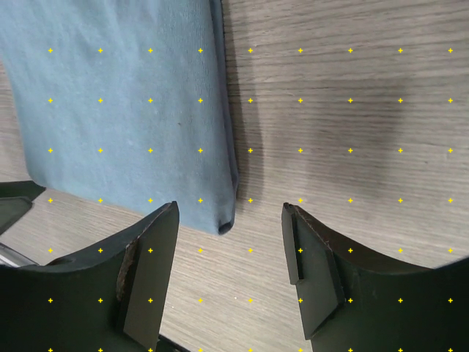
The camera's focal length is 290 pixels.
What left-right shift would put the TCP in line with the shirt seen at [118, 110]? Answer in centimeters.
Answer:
7.8 to the left
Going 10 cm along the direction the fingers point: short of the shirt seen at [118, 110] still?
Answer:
nope
